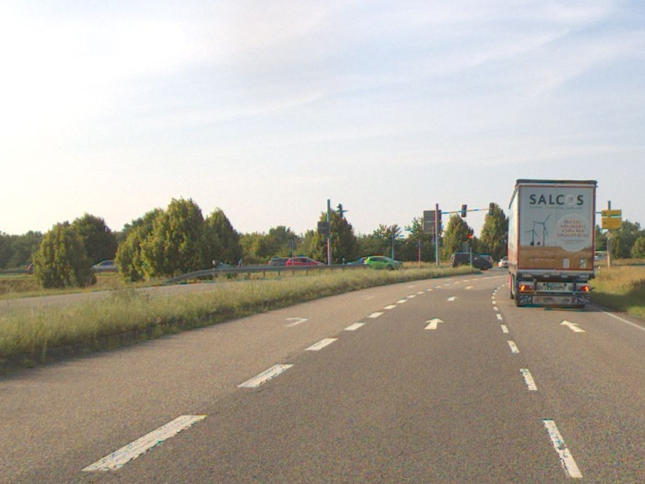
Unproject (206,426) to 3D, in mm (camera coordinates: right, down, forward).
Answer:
(-1043, 1602, 11155)

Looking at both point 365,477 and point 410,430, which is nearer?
point 365,477

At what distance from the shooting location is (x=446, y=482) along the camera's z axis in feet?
26.8

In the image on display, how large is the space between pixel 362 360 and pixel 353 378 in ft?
7.80

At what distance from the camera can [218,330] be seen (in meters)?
25.7

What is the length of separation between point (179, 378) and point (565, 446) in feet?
23.0

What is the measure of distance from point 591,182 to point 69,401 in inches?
1070

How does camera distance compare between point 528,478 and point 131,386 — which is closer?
point 528,478

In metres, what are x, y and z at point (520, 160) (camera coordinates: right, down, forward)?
(6.32, -2.48, 38.03)

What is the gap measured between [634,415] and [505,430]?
1841 millimetres

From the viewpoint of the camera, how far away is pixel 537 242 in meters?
37.9

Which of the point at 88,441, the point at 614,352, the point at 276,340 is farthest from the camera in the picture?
the point at 276,340

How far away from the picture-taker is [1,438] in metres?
10.6

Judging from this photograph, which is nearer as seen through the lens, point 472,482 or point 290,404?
point 472,482

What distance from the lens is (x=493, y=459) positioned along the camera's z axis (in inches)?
357

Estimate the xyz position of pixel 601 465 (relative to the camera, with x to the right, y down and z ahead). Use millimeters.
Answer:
(2085, 1600, 8811)

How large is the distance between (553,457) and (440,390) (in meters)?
4.68

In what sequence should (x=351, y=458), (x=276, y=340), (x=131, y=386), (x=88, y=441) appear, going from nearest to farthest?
(x=351, y=458) < (x=88, y=441) < (x=131, y=386) < (x=276, y=340)

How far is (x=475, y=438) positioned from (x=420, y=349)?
1000 cm

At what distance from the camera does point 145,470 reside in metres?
8.86

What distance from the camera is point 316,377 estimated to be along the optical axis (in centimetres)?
1564

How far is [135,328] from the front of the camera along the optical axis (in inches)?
930

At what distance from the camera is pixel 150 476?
8.60 meters
